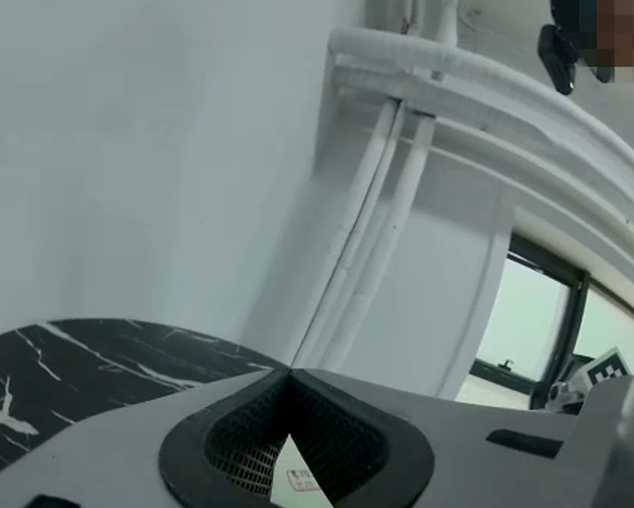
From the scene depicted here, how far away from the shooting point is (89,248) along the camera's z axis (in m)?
0.288

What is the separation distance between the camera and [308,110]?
34.93 inches

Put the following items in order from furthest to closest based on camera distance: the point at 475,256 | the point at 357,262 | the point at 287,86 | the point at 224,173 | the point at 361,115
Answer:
the point at 361,115
the point at 475,256
the point at 357,262
the point at 287,86
the point at 224,173

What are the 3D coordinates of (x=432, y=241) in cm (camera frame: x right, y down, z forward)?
(57.0, -6.3, 106.7)

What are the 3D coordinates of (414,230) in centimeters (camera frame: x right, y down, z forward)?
(48.6, -11.4, 108.8)

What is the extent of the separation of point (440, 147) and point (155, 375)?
1.520 m

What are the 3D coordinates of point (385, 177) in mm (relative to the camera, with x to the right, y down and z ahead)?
(314, -345, 991)

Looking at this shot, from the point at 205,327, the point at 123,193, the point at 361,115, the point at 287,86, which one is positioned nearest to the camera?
the point at 123,193

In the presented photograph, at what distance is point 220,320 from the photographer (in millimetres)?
845

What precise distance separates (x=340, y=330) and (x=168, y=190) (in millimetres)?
743

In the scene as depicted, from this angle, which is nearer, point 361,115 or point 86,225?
point 86,225

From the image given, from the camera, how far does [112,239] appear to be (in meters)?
0.330

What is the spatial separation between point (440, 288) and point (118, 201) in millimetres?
1220

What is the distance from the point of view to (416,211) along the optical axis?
3.621 feet

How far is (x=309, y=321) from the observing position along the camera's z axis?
0.881 meters

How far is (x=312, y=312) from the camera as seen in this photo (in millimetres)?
885

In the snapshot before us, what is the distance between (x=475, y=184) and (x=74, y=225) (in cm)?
155.1

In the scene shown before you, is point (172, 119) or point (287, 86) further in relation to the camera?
point (287, 86)

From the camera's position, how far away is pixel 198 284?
2.101 feet

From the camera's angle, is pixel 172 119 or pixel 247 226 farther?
pixel 247 226

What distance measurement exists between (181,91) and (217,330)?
848mm

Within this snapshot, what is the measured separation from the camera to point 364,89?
1.012 metres

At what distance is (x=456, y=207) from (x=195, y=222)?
46.73 inches
